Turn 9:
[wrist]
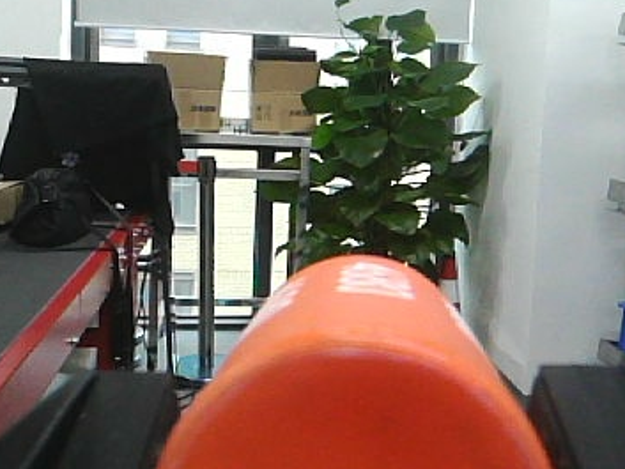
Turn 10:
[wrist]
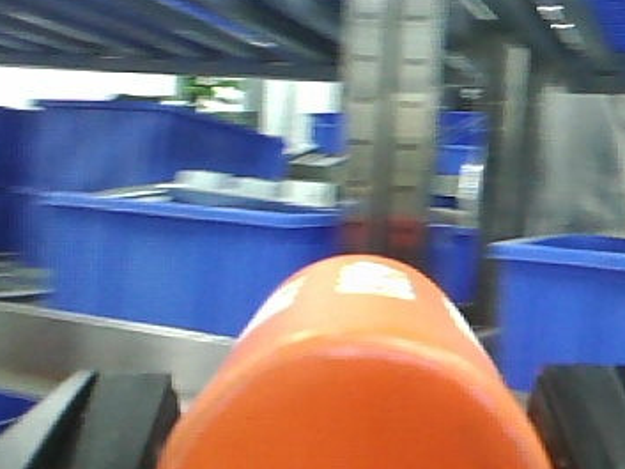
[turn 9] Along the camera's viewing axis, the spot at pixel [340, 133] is 2.73m out.
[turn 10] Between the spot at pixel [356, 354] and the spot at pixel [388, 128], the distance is 0.97m.
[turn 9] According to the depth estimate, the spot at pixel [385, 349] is 0.10m from the camera.
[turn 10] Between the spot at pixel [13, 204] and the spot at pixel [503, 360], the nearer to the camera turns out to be the spot at pixel [503, 360].
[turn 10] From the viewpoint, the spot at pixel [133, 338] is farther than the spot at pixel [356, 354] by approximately 0.83m.
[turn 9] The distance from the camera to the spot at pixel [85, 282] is 1.53m.
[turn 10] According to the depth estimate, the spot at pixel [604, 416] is 0.10m from the camera.
